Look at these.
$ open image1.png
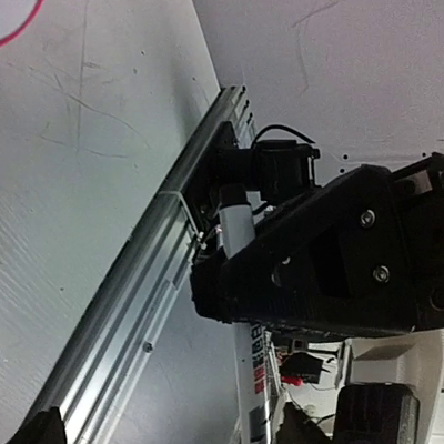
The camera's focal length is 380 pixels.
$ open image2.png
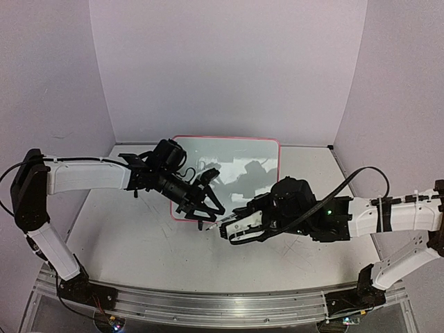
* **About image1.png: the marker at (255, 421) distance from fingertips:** 0.028 m
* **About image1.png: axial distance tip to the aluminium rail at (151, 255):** 0.300 m
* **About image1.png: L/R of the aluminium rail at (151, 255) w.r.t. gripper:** Left
